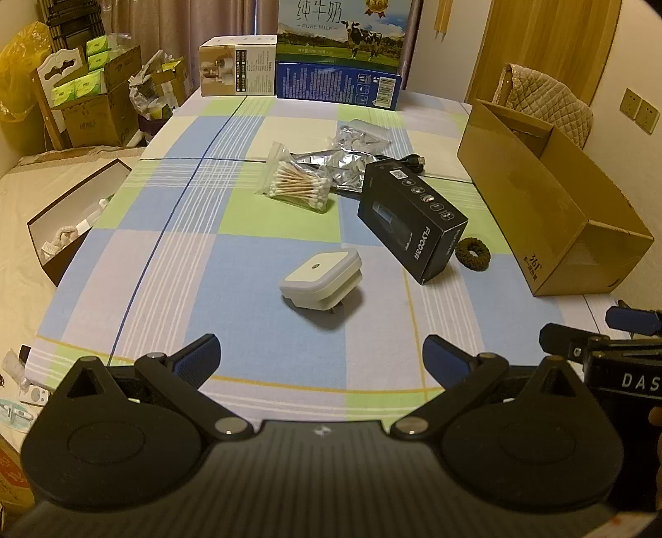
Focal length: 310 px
Operator: For this photo, is the black Flyco box at [411, 222] or the open dark box at [70, 219] closer to the camera?
Robot: the black Flyco box
Operator: Are the camera and the open cardboard box at [550, 199] separated by more than 200 mm?
Robot: yes
Operator: how far is the open dark box at [70, 219] from the open cardboard box at [550, 199] in real life
I need it in millimeters. A rough figure will do.
Robot: 1045 mm
Operator: Ranking the foil pouch at [331, 166] and the white plug night light at [320, 277] by distance from the camera, which comes out farther?
Robot: the foil pouch
